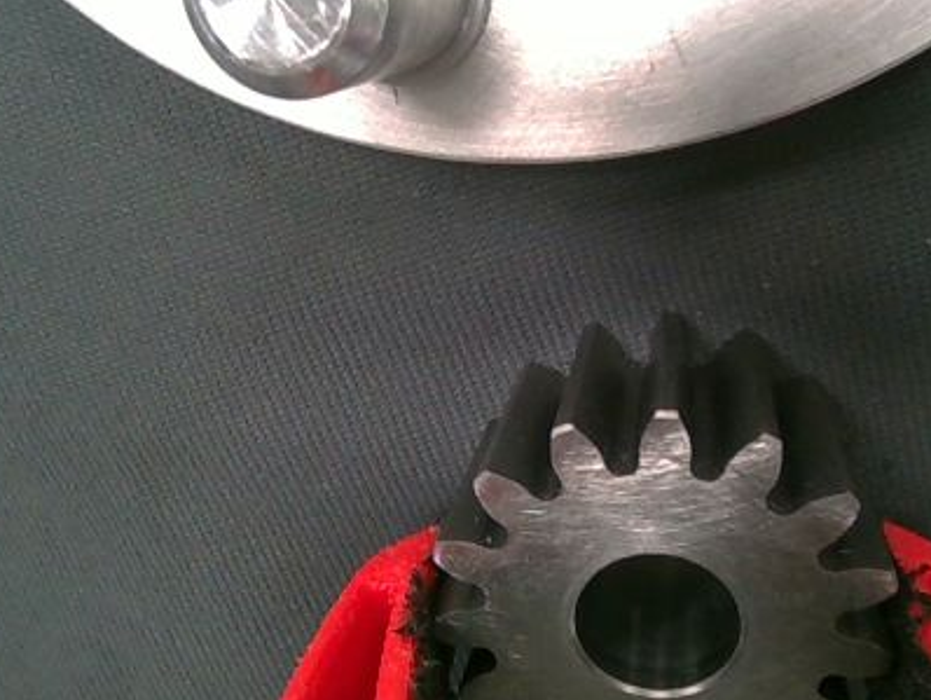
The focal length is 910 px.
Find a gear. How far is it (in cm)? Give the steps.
Pixel: (642, 541)
Opposite edges: (448, 639), (853, 494)
Size in pixels = sqrt((853 - 448)^2 + (639 - 494)^2) = 430 px
Physical size ≈ 3.9 cm
Distance = focal length * physical size / size in pixels = 910 * 3.9 / 430 = 8.3 cm
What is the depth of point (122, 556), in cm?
11.4
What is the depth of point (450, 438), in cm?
10.1
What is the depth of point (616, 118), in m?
0.082
